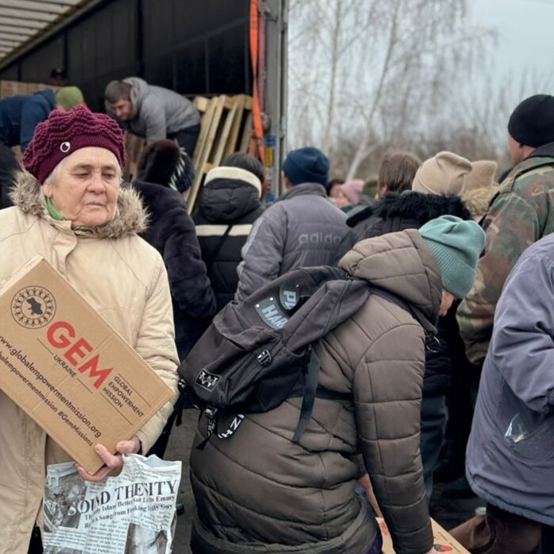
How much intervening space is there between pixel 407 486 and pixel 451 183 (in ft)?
6.96

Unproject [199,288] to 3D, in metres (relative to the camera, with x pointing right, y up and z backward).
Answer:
(-0.41, -0.06, -4.34)

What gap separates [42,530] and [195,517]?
475mm

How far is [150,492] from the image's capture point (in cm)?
211

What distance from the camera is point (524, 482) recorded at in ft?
9.46

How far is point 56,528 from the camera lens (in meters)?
2.09

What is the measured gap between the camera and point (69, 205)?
7.43 ft

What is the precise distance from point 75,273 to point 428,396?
212cm

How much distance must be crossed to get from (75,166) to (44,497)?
88 cm

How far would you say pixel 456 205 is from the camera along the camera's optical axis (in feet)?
10.0

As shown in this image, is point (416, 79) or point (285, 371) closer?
point (285, 371)

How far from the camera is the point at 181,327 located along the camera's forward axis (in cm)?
455

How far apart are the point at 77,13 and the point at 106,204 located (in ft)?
30.7

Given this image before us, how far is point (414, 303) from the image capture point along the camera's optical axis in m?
2.30

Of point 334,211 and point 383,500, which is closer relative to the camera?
point 383,500

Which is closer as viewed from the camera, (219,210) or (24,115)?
(219,210)

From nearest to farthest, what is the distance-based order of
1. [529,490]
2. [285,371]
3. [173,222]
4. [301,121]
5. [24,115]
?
[285,371] → [529,490] → [173,222] → [24,115] → [301,121]

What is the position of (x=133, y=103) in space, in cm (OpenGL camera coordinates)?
(-126, 152, -722)

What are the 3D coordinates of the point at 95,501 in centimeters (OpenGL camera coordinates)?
(-46, -57, -209)

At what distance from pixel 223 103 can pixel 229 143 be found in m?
0.37

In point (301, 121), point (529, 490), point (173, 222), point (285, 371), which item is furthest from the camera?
point (301, 121)

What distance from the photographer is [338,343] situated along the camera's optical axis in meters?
2.22

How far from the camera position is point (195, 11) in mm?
8300
